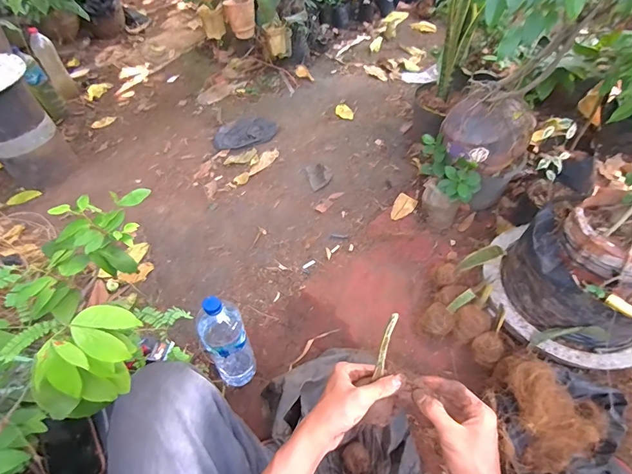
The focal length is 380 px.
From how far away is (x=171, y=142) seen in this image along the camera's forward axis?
4.635 ft

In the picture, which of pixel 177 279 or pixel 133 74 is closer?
pixel 177 279

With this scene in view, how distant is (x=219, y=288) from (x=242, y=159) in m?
0.523

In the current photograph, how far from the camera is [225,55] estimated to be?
5.861 feet

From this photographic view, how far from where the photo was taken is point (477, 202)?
1.063 m

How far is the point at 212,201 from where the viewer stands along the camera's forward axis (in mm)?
1230

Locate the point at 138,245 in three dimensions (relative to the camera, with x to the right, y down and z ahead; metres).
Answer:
(-0.519, 0.025, 1.111)

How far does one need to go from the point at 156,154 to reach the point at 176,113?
10.41 inches

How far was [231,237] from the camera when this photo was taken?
1116 millimetres

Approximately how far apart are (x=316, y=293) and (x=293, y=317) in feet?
0.293

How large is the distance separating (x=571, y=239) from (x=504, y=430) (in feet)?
1.198

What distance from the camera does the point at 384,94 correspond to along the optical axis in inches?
61.11

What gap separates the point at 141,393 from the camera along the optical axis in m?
0.423

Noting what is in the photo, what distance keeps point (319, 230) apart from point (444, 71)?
63.8cm

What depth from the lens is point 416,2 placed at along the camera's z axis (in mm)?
1968

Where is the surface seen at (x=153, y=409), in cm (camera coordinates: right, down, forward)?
(-17.7, 18.7, 41.3)

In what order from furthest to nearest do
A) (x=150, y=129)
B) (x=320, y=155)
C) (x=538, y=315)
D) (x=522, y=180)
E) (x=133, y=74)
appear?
(x=133, y=74) > (x=150, y=129) > (x=320, y=155) > (x=522, y=180) > (x=538, y=315)

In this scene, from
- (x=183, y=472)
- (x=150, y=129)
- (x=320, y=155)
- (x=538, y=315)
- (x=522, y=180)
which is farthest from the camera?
(x=150, y=129)

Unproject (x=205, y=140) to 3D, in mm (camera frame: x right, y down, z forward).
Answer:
(-407, -355, 1399)

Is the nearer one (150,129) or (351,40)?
(150,129)

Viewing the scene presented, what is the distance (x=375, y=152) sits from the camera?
4.303 ft

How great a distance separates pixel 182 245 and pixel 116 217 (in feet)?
2.093
